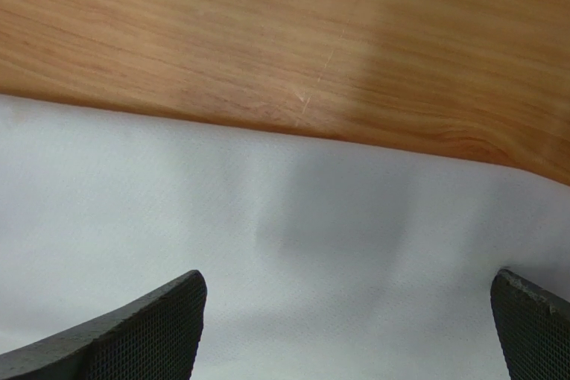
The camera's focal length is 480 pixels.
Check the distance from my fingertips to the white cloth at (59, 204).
Approximately 126 mm
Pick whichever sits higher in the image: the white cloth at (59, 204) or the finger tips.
The white cloth at (59, 204)
